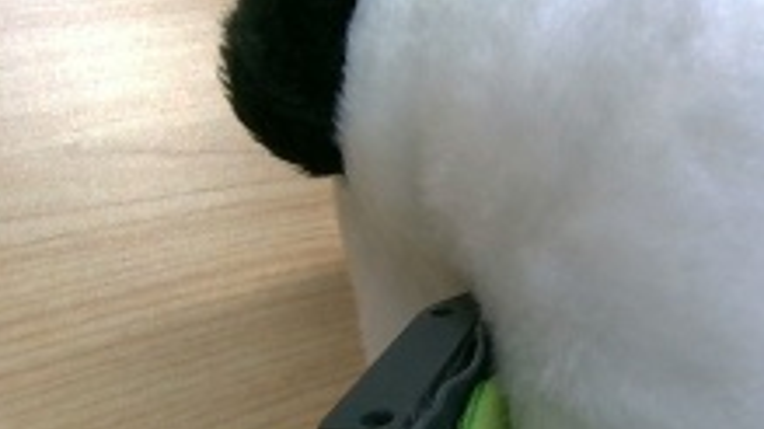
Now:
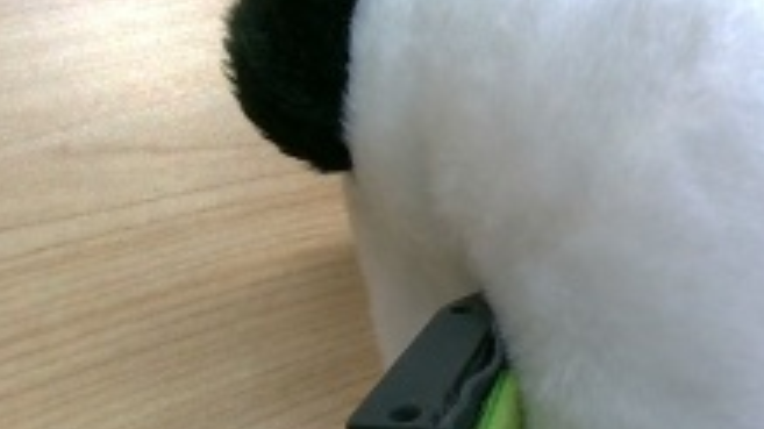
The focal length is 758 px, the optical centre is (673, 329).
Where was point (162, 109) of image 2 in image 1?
[173, 116]
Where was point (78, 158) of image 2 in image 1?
[89, 157]
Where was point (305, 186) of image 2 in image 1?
[309, 190]
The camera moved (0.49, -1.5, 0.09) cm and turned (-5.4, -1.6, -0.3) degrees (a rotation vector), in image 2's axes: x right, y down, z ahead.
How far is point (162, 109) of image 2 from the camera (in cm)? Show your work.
In image 1: (173, 116)
Lens distortion: small
Without the rotation = (173, 116) rotated by (5.4, 1.6, 0.3) degrees = (189, 39)
Parallax in y = 39 - 109 = -70 px
Pixels from centre = 39 - 329 = -290 px
Depth = (focal length * move down - pixels from centre * move ahead) / parallax = (758 * (-1.5) - (-290) * 0.09) / (-70) = (-1137 - (-26.1)) / (-70) = -1110.9 / (-70) = 15.9 cm
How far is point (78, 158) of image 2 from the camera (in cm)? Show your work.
In image 1: (89, 157)
Lens distortion: too large to triangulate
Depth by eye ~ 14.4 cm
